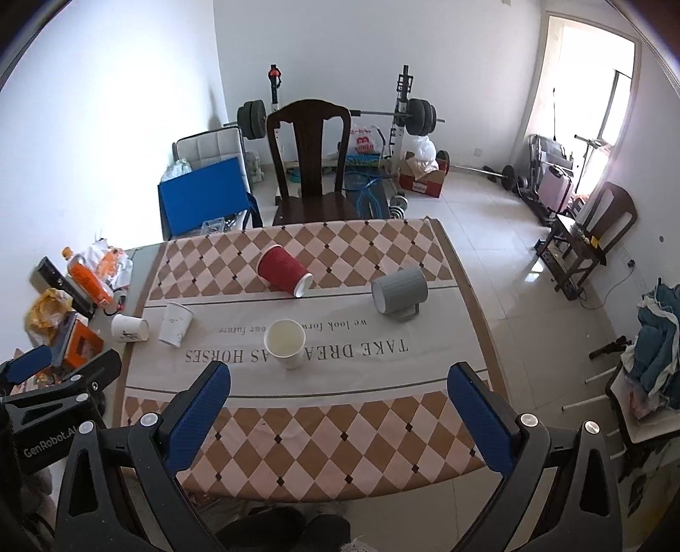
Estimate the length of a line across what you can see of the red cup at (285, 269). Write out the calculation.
Real size ≈ 7.5 cm
Endpoints: (275, 285), (293, 258)
Size in the image = √((293 - 275)² + (285 - 258)²) = 32 px
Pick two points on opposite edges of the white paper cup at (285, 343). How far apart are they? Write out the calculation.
Real size ≈ 7.5 cm
Endpoints: (273, 356), (302, 327)
Size in the image = √((302 - 273)² + (356 - 327)²) = 41 px
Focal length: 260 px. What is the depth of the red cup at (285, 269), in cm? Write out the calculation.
Depth = focal length × real size / size in the image = 260 × 7.5 / 32 = 60.9 cm
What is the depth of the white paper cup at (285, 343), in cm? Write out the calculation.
Depth = focal length × real size / size in the image = 260 × 7.5 / 41 = 47.6 cm
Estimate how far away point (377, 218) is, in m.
1.74
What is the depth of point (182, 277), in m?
0.64
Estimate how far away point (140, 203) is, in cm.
88.4
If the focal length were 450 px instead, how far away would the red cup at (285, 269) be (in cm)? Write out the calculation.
Depth = focal length × real size / size in the image = 450 × 7.5 / 32 = 105.5 cm
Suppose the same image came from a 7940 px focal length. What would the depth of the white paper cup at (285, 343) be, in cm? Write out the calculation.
Depth = focal length × real size / size in the image = 7940 × 7.5 / 41 = 1452.4 cm
